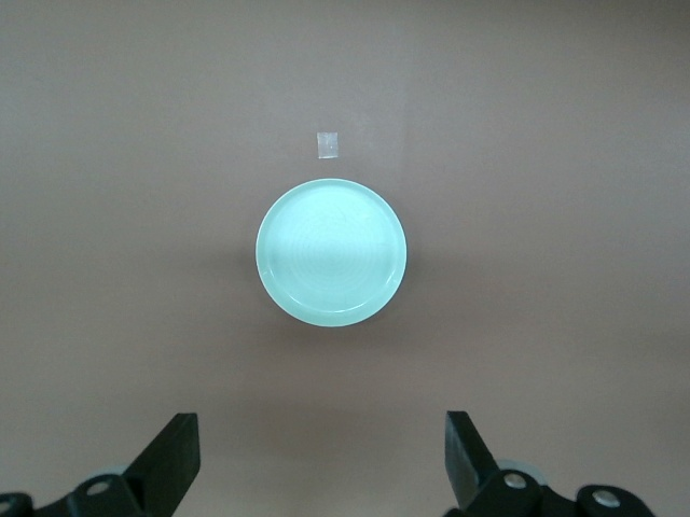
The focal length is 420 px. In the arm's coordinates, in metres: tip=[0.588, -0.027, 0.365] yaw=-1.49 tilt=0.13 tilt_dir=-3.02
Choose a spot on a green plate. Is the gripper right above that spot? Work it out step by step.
Green plate: pixel (331, 253)
Going straight down, the gripper lands at: (338, 248)
Error right in the picture ≈ -0.009 m
Error up in the picture ≈ -0.006 m
Picture right, in the arm's axes = (cos(yaw), sin(yaw)) = (cos(-1.49), sin(-1.49)) = (0.081, -0.997)
Picture up, in the arm's axes = (-sin(yaw), cos(yaw)) = (0.997, 0.081)
Move = error right × picture right + error up × picture up = -0.009 × (0.081, -0.997) + (-0.006) × (0.997, 0.081) = (-0.007, 0.008) m
Target = tip + move = (0.588, -0.027) + (-0.007, 0.008) = (0.581, -0.019) m
Distance to move = √((-0.007)² + 0.008²) = 0.011 m
Lined up (within 0.02 m)? 0.011 < 0.02, so yes
